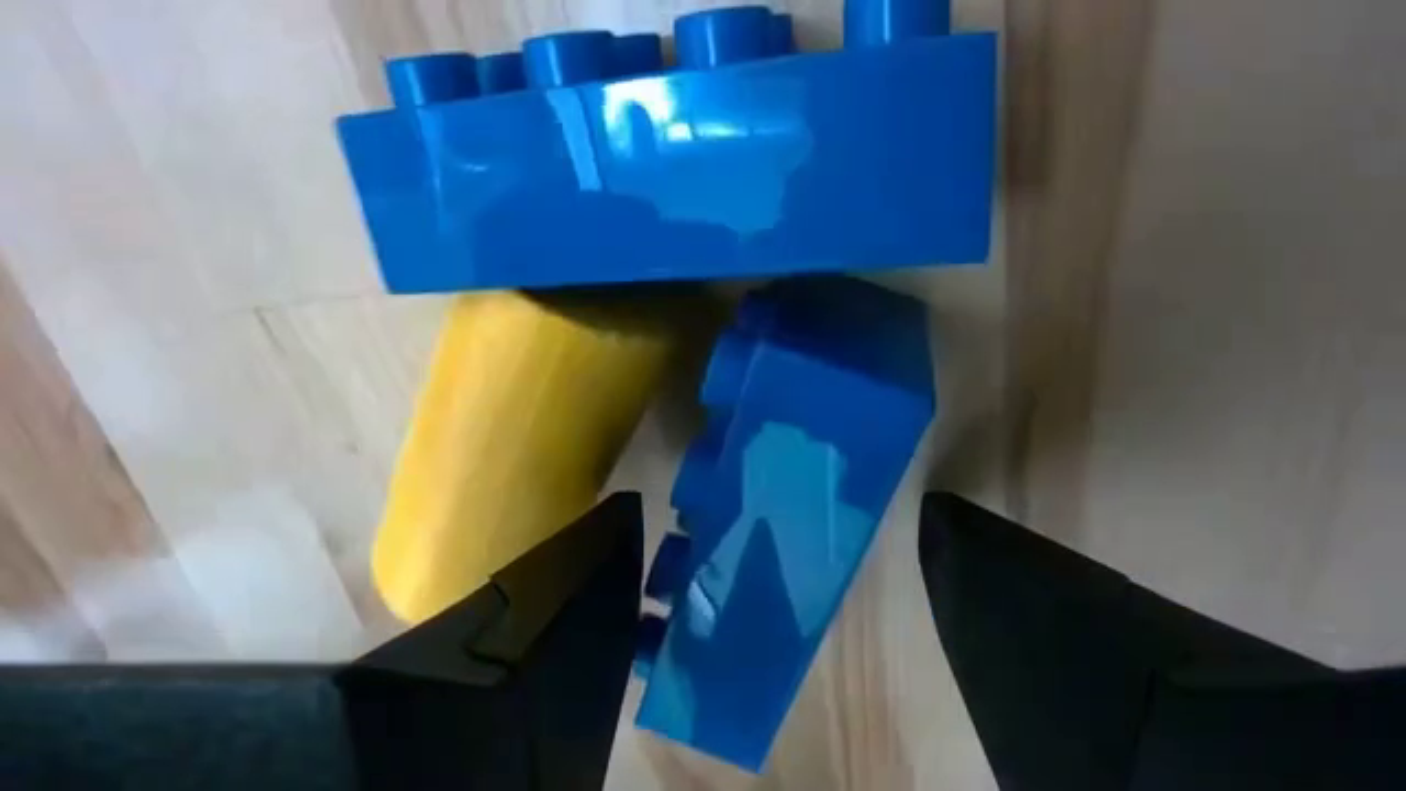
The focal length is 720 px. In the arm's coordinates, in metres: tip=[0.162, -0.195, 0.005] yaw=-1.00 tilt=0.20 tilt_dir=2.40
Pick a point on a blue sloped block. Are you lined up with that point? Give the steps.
Blue sloped block: pixel (791, 548)
Spot straight below the gripper: (775, 527)
Error right in the image ≈ 0.004 m
Error up in the image ≈ 0.013 m, ignoring height (the point only appears below the landing spot because of the viewpoint)
Image right, in the arm's axes = (cos(yaw), sin(yaw)) = (cos(-1.00), sin(-1.00)) = (0.540, -0.841)
Image up, in the arm's axes = (-sin(yaw), cos(yaw)) = (0.841, 0.540)
Move = error right × image right + error up × image up = 0.004 × (0.540, -0.841) + 0.013 × (0.841, 0.540) = (0.013, 0.004) m
Goal = tip + move = (0.162, -0.195) + (0.013, 0.004) = (0.175, -0.191) m
Distance to move = √(0.013² + 0.004²) = 0.014 m
Lined up (within 0.02 m)? 0.014 < 0.02, so yes
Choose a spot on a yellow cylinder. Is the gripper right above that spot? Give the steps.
Yellow cylinder: pixel (506, 440)
Spot straight below the gripper: (775, 527)
Error right in the image ≈ -0.030 m
Error up in the image ≈ 0.023 m
Image right, in the arm's axes = (cos(yaw), sin(yaw)) = (cos(-1.00), sin(-1.00)) = (0.540, -0.841)
Image up, in the arm's axes = (-sin(yaw), cos(yaw)) = (0.841, 0.540)
Move = error right × image right + error up × image up = -0.030 × (0.540, -0.841) + 0.023 × (0.841, 0.540) = (0.003, 0.038) m
Goal = tip + move = (0.162, -0.195) + (0.003, 0.038) = (0.165, -0.157) m
Distance to move = √(0.003² + 0.038²) = 0.038 m
Lined up (within 0.02 m)? 0.038 ≥ 0.02, so no
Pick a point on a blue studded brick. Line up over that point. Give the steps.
Blue studded brick: pixel (684, 152)
Spot straight below the gripper: (775, 527)
Error right in the image ≈ -0.007 m
Error up in the image ≈ 0.056 m
Image right, in the arm's axes = (cos(yaw), sin(yaw)) = (cos(-1.00), sin(-1.00)) = (0.540, -0.841)
Image up, in the arm's axes = (-sin(yaw), cos(yaw)) = (0.841, 0.540)
Move = error right × image right + error up × image up = -0.007 × (0.540, -0.841) + 0.056 × (0.841, 0.540) = (0.043, 0.036) m
Goal = tip + move = (0.162, -0.195) + (0.043, 0.036) = (0.205, -0.159) m
Distance to move = √(0.043² + 0.036²) = 0.056 m
Already lined up (within 0.02 m)? 0.056 ≥ 0.02, so no
